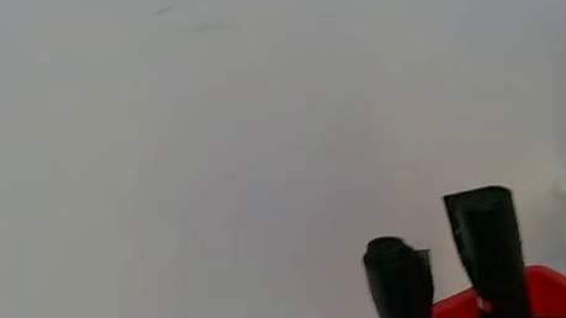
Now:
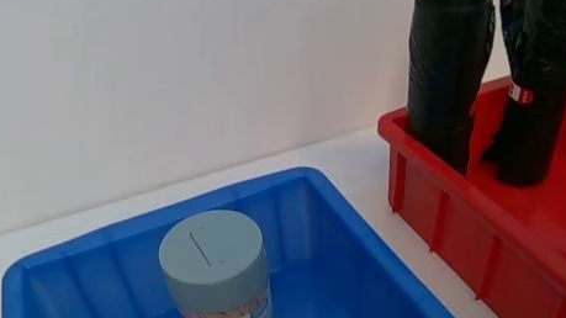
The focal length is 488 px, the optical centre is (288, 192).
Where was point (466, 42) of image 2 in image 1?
[403, 286]
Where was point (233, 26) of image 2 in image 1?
[256, 274]
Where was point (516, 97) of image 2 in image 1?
[481, 307]
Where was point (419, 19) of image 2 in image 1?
[369, 275]
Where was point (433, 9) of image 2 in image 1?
[375, 269]
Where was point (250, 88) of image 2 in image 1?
[278, 315]
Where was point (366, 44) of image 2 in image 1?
hidden
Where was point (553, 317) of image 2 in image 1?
out of view
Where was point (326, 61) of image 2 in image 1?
[336, 285]
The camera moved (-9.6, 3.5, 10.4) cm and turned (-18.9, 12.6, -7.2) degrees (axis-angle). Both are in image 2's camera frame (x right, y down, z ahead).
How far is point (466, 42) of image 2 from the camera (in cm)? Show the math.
In image 1: (403, 286)
Lens distortion: small
Corrected for the turn = (403, 286) rotated by (18.9, -12.6, 7.2) degrees = (290, 129)
Shift in x = 290 - 466 = -176 px
Pixels from centre = 290 - 288 = 2 px
Depth = (focal length * move right - pixels from centre * move ahead) / shift = (488 * (-9.6) - 2 * 10.4) / (-176) = (-4684.8 - 20.8) / (-176) = -4705.6 / (-176) = 26.7 cm
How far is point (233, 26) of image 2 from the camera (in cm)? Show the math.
In image 1: (256, 274)
Lens distortion: small
Corrected for the turn = (256, 274) rotated by (18.9, -12.6, 7.2) degrees = (144, 99)
Shift in x = 144 - 233 = -89 px
Pixels from centre = 144 - 288 = -144 px
Depth = (focal length * move right - pixels from centre * move ahead) / shift = (488 * (-9.6) - (-144) * 10.4) / (-89) = (-4684.8 - (-1497.6)) / (-89) = -3187.2 / (-89) = 35.8 cm
